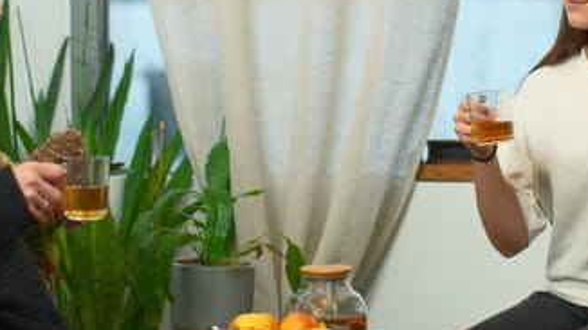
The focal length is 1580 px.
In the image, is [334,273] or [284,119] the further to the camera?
[284,119]

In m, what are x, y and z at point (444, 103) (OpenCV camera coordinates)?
(0.36, -0.15, 3.79)

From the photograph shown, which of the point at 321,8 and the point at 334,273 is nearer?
the point at 334,273

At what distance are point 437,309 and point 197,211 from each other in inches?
24.5

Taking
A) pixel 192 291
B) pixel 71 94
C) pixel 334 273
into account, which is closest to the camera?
pixel 334 273

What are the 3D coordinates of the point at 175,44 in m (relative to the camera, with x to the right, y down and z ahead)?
(-0.29, -0.30, 3.92)

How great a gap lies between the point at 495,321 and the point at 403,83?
72 cm

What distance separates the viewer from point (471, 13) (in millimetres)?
3744

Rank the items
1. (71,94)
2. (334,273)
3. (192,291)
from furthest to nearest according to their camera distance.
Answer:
1. (71,94)
2. (192,291)
3. (334,273)

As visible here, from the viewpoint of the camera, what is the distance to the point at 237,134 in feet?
12.5

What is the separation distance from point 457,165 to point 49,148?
3.39ft

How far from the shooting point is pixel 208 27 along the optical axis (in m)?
3.91

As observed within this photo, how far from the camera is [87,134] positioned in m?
3.89

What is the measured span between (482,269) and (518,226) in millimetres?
466

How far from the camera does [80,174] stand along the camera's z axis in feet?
7.80

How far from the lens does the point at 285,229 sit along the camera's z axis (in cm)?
378

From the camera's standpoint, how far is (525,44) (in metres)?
3.70

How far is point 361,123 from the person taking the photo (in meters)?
3.65

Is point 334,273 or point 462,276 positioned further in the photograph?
point 462,276

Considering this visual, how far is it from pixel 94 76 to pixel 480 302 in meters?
1.28

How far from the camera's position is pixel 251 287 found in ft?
12.1

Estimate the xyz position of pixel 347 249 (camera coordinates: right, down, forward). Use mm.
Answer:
(125, 199, 3722)

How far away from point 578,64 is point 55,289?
54.0 inches
